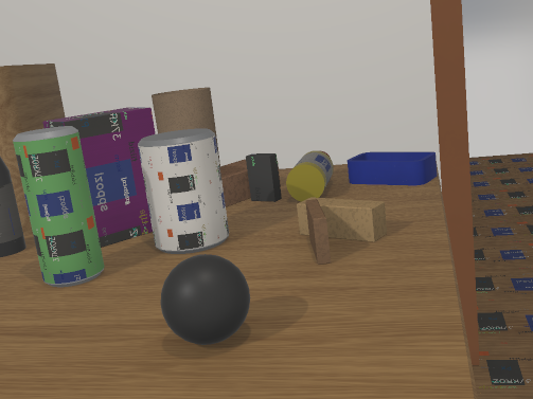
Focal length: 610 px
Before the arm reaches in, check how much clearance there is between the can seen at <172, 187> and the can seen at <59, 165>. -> 54 mm.
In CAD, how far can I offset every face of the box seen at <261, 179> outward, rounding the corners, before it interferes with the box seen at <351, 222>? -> 130 mm.
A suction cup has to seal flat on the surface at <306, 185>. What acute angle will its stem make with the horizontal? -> 0 degrees.
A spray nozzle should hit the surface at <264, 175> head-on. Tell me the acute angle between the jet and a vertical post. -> 90 degrees.
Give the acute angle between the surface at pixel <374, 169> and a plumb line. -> 0 degrees.
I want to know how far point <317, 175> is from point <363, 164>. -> 87 mm.
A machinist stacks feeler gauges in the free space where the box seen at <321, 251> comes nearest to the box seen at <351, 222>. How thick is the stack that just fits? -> 7 mm.
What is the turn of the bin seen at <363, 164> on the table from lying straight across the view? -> 35 degrees.
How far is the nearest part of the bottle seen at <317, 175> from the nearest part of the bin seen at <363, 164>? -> 18 mm.
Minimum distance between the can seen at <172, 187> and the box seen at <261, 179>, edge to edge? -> 116 mm.
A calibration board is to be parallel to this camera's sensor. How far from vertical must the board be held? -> 14 degrees.
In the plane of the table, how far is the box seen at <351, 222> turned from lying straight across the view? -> 37 degrees.
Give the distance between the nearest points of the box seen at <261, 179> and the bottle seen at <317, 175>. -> 13 mm.
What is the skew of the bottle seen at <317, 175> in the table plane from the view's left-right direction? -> 77 degrees.
